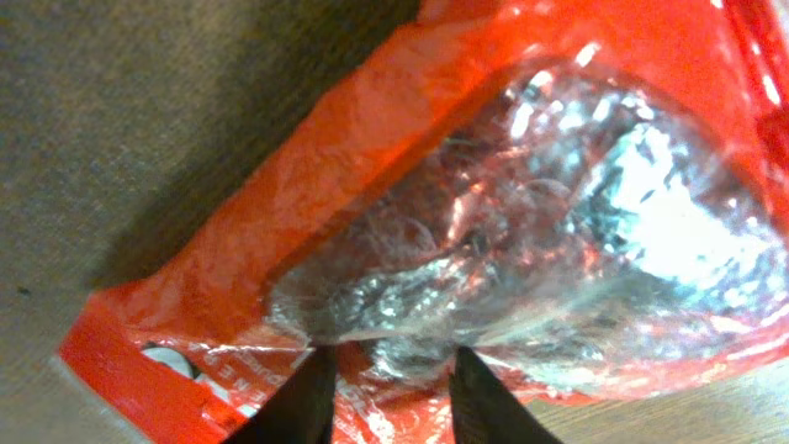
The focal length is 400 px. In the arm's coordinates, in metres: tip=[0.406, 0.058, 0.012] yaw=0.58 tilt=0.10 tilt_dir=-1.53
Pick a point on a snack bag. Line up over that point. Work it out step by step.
Snack bag: pixel (515, 202)
Going straight down, the gripper lands at: (390, 367)
Gap right in the picture ≈ 0.022 m
Gap up in the picture ≈ 0.046 m
Picture right, in the arm's axes = (cos(yaw), sin(yaw)) = (cos(0.58), sin(0.58)) = (0.836, 0.548)
Picture up, in the arm's axes = (-sin(yaw), cos(yaw)) = (-0.548, 0.836)
Move = gap right * picture right + gap up * picture up = 0.022 * (0.836, 0.548) + 0.046 * (-0.548, 0.836) = (-0.007, 0.051) m
Target = tip + move = (0.406, 0.058) + (-0.007, 0.051) = (0.399, 0.109) m
Length of the move = sqrt((-0.007)^2 + 0.051^2) = 0.051 m
Lined up before moving (within 0.02 m)? 0.051 >= 0.02, so no
